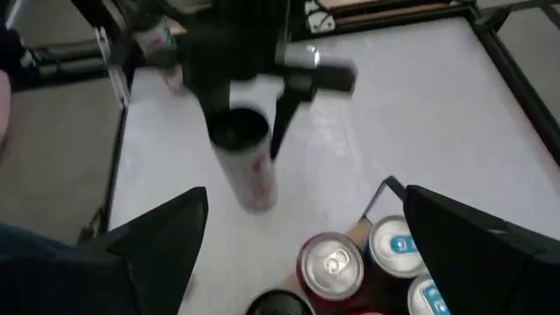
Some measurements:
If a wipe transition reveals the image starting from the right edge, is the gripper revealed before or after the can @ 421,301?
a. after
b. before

a.

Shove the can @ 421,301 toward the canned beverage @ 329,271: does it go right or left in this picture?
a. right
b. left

b.

